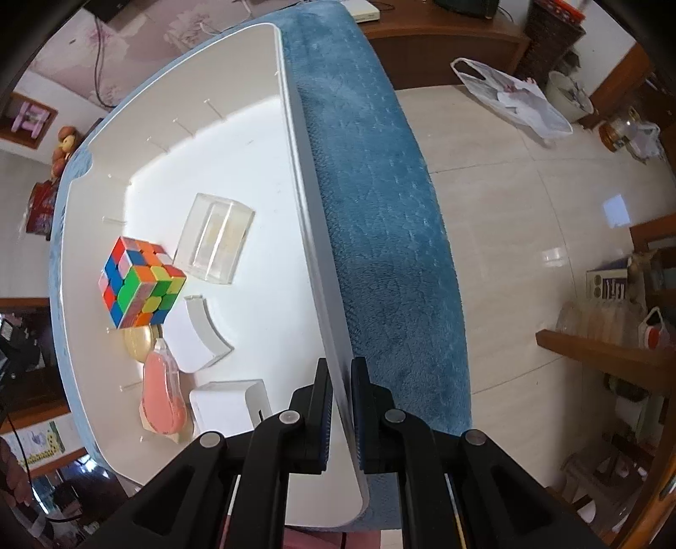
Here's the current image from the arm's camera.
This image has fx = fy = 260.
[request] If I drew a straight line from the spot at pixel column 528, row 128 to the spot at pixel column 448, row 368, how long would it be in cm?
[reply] 121.0 centimetres
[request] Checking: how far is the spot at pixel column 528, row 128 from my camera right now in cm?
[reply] 72.2 centimetres
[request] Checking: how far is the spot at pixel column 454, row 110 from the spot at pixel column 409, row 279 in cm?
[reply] 104.3 centimetres
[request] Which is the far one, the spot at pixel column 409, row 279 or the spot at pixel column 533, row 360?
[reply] the spot at pixel column 533, row 360
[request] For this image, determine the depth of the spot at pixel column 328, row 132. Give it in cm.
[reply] 17.4 centimetres
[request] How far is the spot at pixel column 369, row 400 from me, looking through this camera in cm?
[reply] 8.8 centimetres
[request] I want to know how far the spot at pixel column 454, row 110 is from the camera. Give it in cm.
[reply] 77.1 centimetres
